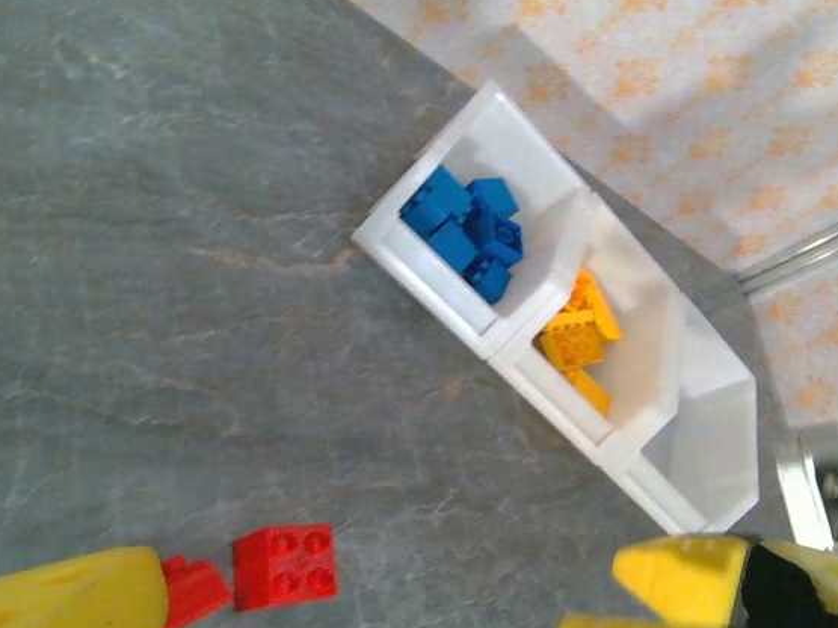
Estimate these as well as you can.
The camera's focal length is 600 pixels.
Input: If the hand keeps moving straight where it points, how far until the fingertips are level with the red lego at (284, 565)?
Output: 0.115 metres
Input: For alignment with the red lego at (284, 565), what lateral step should the arm take?
Output: left: 0.069 metres
